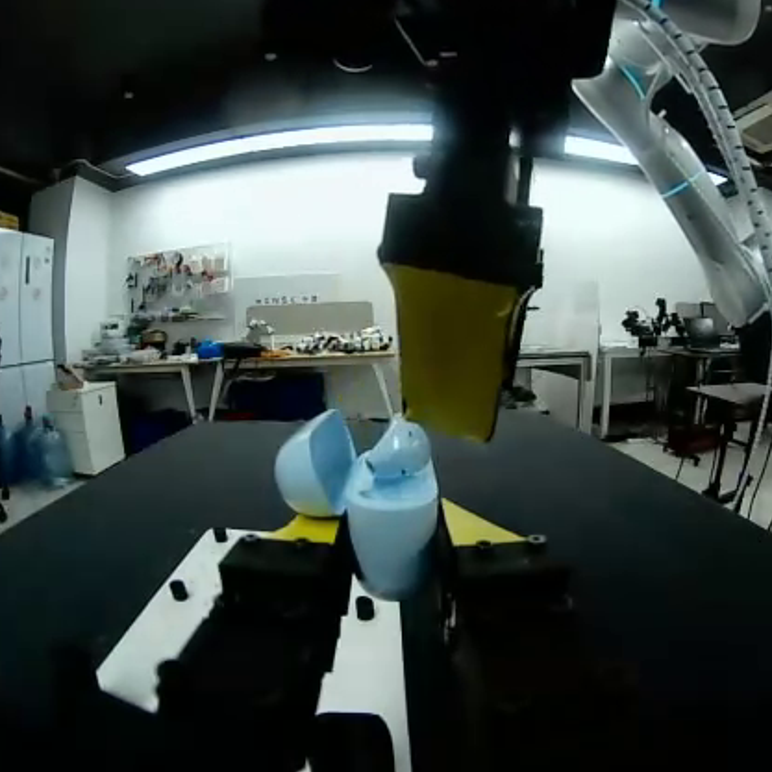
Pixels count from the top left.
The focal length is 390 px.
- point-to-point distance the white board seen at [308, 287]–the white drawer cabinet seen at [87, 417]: 79.1 inches.
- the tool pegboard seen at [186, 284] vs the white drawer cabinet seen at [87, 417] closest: The white drawer cabinet.
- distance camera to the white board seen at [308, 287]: 122.8 inches.
